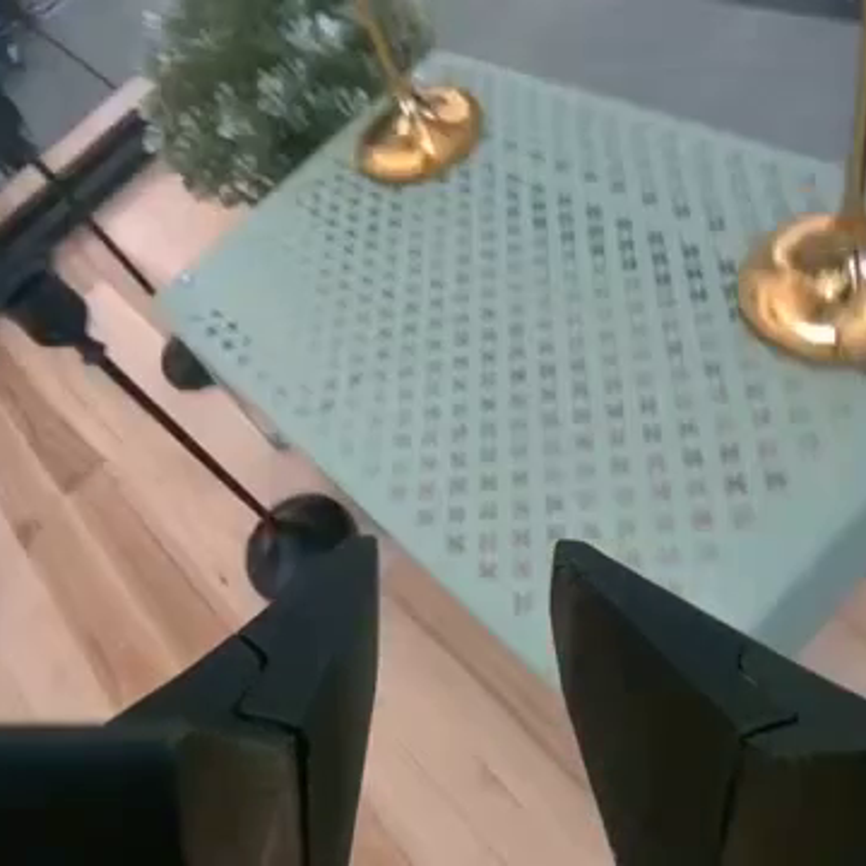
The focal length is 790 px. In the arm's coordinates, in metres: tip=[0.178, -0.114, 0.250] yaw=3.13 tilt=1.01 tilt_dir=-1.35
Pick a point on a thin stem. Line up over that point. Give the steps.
Thin stem: pixel (864, 87)
Where the gripper would land: (650, 839)
Offset right in the picture ~ 0.095 m
Offset up in the picture ~ 0.129 m
Picture right, in the arm's axes = (cos(yaw), sin(yaw)) = (cos(3.13), sin(3.13)) = (-1.000, 0.012)
Picture up, in the arm's axes = (-sin(yaw), cos(yaw)) = (-0.012, -1.000)
Move = offset right * picture right + offset up * picture up = 0.095 * (-1.000, 0.012) + 0.129 * (-0.012, -1.000) = (-0.097, -0.128) m
Goal = tip + move = (0.178, -0.114) + (-0.097, -0.128) = (0.081, -0.242) m
Length of the move = sqrt((-0.097)**2 + (-0.128)**2) = 0.161 m
Already lined up (within 0.02 m)? 0.161 >= 0.02, so no
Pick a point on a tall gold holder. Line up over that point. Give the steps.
Tall gold holder: pixel (855, 273)
Where the gripper would land: (650, 839)
Offset right in the picture ~ 0.101 m
Offset up in the picture ~ 0.136 m
Picture right, in the arm's axes = (cos(yaw), sin(yaw)) = (cos(3.13), sin(3.13)) = (-1.000, 0.012)
Picture up, in the arm's axes = (-sin(yaw), cos(yaw)) = (-0.012, -1.000)
Move = offset right * picture right + offset up * picture up = 0.101 * (-1.000, 0.012) + 0.136 * (-0.012, -1.000) = (-0.103, -0.135) m
Goal = tip + move = (0.178, -0.114) + (-0.103, -0.135) = (0.075, -0.249) m
Length of the move = sqrt((-0.103)**2 + (-0.135)**2) = 0.170 m
Already lined up (within 0.02 m)? 0.170 >= 0.02, so no
